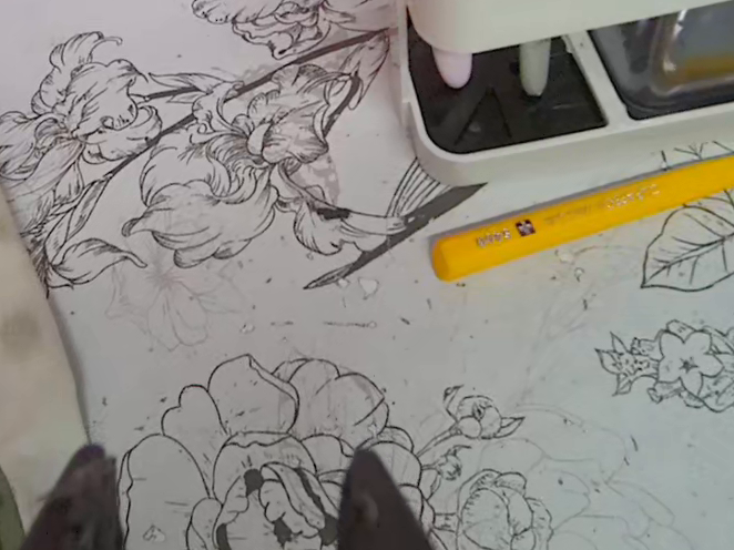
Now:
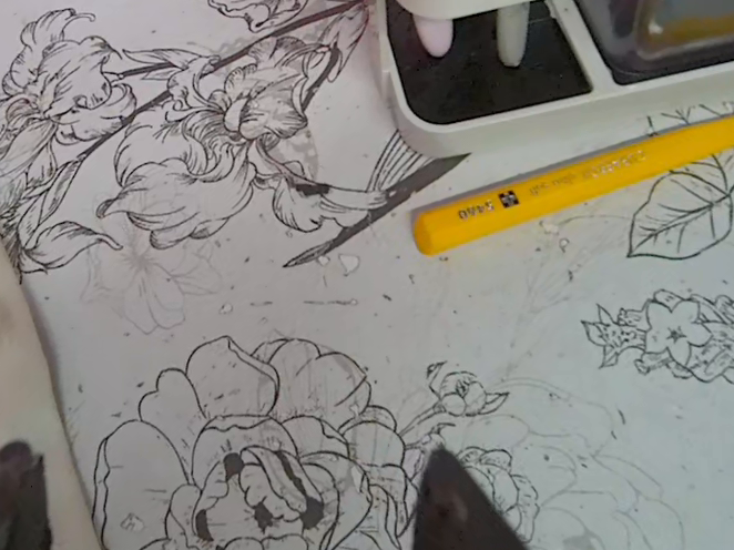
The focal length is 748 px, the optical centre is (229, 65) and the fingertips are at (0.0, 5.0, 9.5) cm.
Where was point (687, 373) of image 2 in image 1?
[699, 402]
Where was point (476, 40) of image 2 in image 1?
[495, 72]
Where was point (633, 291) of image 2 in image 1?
[647, 321]
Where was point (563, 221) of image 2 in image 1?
[578, 251]
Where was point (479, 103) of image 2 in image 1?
[497, 134]
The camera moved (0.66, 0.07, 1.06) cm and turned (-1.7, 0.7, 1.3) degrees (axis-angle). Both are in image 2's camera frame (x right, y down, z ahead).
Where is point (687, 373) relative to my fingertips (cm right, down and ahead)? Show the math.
In image 1: (699, 402)
Lens distortion: small, but non-square pixels can throw off triangulation
Depth ≈ 23.2 cm
Right of the camera ≈ 14.3 cm
Down from the camera ≈ 9.0 cm
From the fingertips = (right, down, depth) - fingertips = (14.3, 9.0, 23.2) - (0.0, 5.0, 9.5) = (14.3, 4.0, 13.7) cm
Between the fingers? no
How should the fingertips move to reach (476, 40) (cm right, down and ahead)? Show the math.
In image 1: (495, 72)
Lens distortion: small
With the camera's turn undone = (495, 72) rotated by (1.7, -0.7, -1.3) degrees = (485, 44)
Parallax in x = 485 - 476 = 9 px, too small to triangulate
Depth ≈ 29.5 cm
Right of the camera = (x - centre x) * depth / focal length = (476 - 229) * 29.5 / 748 = 9.7 cm
Down from the camera = (y - centre y) * depth / focal length = (40 - 65) * 29.5 / 748 = -1.0 cm
From the fingertips = (right, down, depth) - fingertips = (9.7, -1.0, 29.5) - (0.0, 5.0, 9.5) = (9.7, -6.0, 20.0) cm
Between the fingers? no
